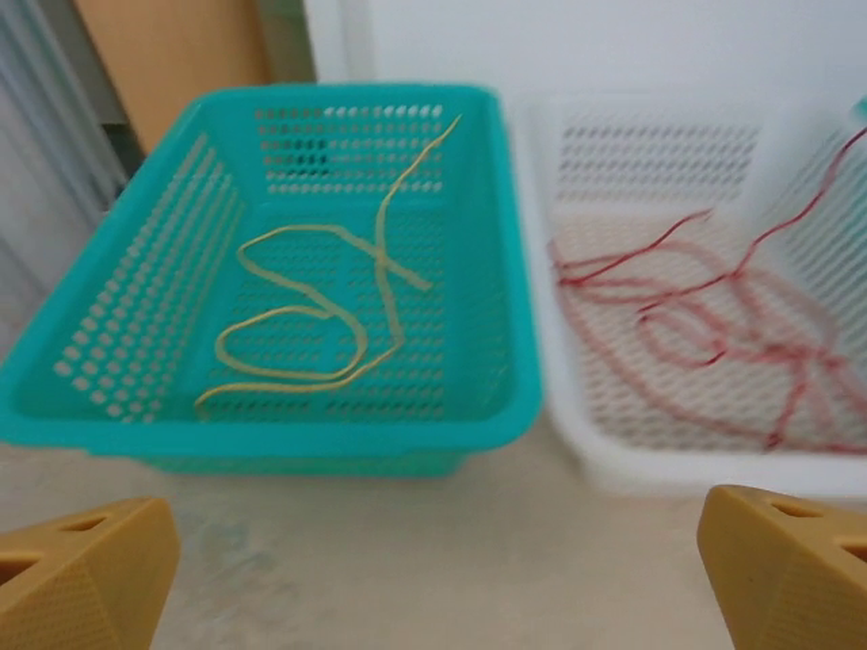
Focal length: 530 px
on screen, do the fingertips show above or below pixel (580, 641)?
The fingertips appear above pixel (580, 641) in the camera image.
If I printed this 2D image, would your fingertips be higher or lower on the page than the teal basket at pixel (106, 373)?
The fingertips are lower in the 2D image.
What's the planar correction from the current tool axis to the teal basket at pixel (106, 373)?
It's 19.2 cm to the left and 9.0 cm down.
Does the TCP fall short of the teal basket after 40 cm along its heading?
no
